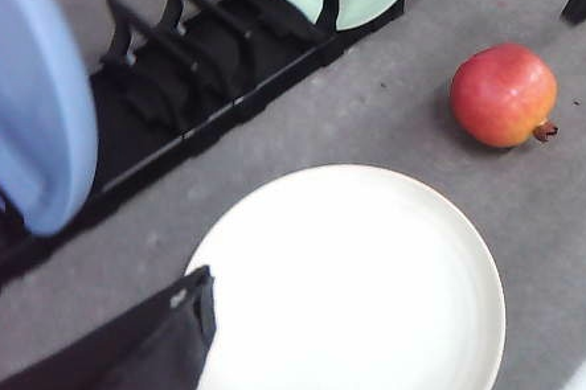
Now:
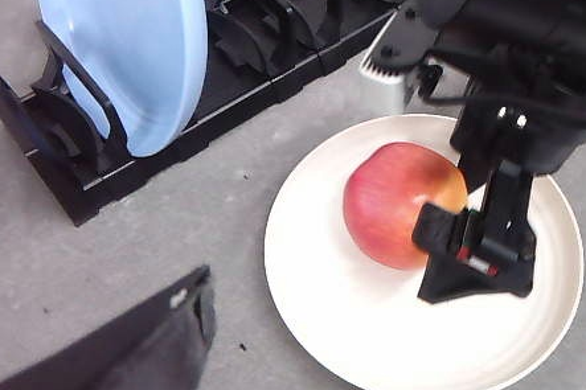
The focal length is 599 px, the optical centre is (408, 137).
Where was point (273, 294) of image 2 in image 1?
hidden
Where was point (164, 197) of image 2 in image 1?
[70, 272]
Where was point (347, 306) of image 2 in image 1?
[266, 380]
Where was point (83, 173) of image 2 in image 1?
out of view
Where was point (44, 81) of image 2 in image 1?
out of view
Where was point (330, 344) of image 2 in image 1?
out of view
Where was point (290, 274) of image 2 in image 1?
hidden
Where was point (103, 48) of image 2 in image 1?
out of view
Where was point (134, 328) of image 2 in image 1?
on the gripper
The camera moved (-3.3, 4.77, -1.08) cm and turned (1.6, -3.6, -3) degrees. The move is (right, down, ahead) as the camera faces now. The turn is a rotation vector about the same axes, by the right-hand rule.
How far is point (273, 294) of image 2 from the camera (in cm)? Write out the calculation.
In image 1: hidden, so can't triangulate
Depth ≈ 37.1 cm
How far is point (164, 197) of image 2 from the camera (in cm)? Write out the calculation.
In image 1: (70, 272)
Lens distortion: small
Without the rotation = (70, 272) rotated by (-1.6, 3.6, 3) degrees = (109, 268)
Disparity in y = 268 - 197 = 71 px
Pixels from centre = 268 - 137 = 131 px
Depth = (focal length × move down - pixels from centre × move ahead) / disparity = (599 × 4.77 - 131 × (-1.08)) / 71 = (2857.23 - (-141.48)) / 71 = 2998.71 / 71 = 42.2 cm
